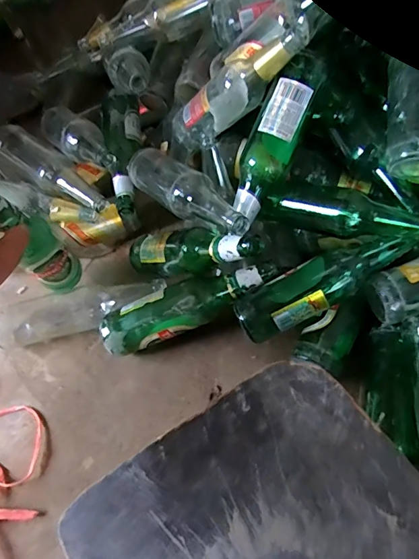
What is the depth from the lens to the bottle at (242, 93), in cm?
61.5
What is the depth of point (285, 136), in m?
0.564
